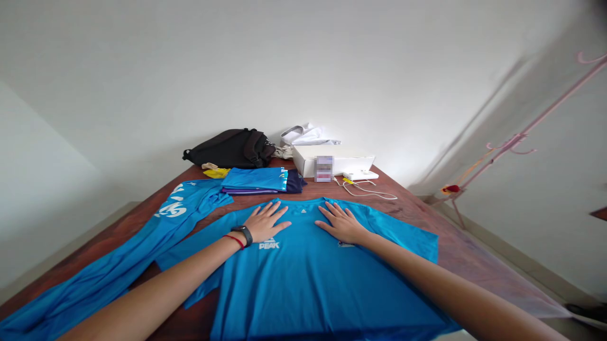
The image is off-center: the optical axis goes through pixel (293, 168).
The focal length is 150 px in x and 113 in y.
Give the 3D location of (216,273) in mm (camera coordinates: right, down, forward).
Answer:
(-158, 285, 299)

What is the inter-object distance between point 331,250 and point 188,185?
58.8 cm

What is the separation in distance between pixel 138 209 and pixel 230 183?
12.19 inches

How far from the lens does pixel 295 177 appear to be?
648mm

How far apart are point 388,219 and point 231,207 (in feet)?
1.670

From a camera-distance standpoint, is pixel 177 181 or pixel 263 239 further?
pixel 177 181

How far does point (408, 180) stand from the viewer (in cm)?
137.1

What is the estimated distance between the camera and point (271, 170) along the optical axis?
0.639 m

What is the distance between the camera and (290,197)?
545 millimetres

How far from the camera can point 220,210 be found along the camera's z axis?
0.481 m

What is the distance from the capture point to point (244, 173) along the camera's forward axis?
0.605 m

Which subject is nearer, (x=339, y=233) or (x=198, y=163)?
(x=339, y=233)

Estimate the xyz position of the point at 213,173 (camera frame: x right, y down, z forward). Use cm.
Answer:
(-36.2, 2.9, 65.6)

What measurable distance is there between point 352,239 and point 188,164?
44.54 inches

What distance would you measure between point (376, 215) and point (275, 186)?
0.360 m

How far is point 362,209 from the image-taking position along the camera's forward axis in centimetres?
49.0

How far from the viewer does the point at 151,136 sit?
1078 millimetres

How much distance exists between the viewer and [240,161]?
692mm

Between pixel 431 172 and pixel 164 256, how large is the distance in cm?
179.4

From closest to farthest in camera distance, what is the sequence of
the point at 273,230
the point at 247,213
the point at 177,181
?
the point at 273,230 → the point at 247,213 → the point at 177,181

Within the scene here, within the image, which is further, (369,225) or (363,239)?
(369,225)

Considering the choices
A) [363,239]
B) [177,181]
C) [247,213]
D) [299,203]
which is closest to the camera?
[363,239]

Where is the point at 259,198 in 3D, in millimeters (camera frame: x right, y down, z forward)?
(-128, 145, 542)
